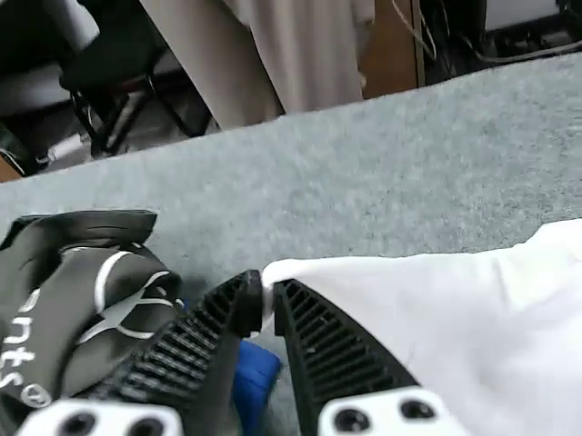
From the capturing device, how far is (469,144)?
0.279m

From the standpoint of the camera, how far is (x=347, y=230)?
0.276 meters

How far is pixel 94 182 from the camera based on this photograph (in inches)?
17.72

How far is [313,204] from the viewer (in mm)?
302

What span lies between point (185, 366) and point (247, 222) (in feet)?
0.757

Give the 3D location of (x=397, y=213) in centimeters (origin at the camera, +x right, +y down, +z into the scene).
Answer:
(7.7, 0.0, 26.8)

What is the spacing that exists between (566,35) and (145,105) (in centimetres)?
156.8

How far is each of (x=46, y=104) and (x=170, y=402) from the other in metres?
2.246

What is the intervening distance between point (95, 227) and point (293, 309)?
17.1cm

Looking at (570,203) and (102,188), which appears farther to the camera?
(102,188)

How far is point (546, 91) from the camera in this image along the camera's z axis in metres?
0.281

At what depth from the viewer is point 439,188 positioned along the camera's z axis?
26.7 centimetres

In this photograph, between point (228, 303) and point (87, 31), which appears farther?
point (87, 31)

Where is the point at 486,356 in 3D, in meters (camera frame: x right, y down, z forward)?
(0.085, 0.059, 0.171)

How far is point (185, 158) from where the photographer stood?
0.405 meters

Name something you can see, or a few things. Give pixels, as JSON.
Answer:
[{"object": "black garment", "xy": [83, 281]}]

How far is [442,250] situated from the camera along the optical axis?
239 mm

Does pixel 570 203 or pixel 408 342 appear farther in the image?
pixel 570 203
